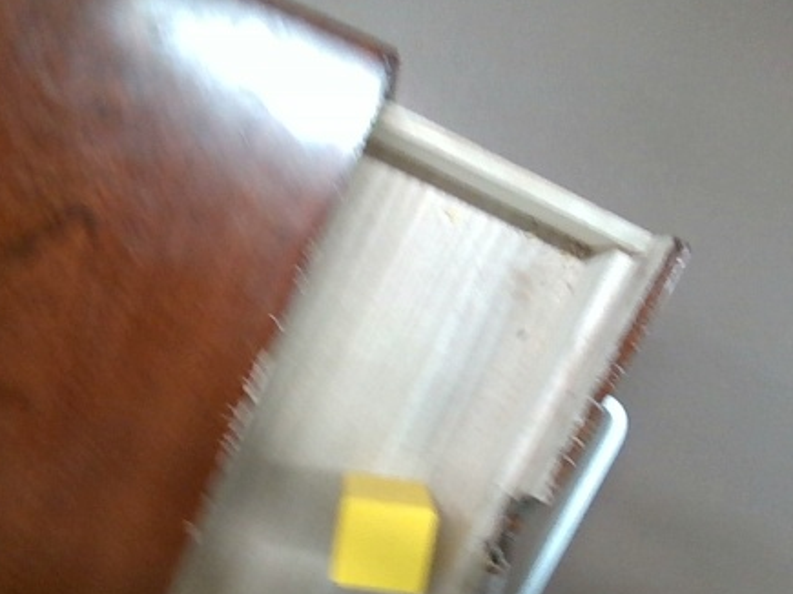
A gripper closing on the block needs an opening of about 5.3 centimetres.
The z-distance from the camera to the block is 36.9 centimetres.
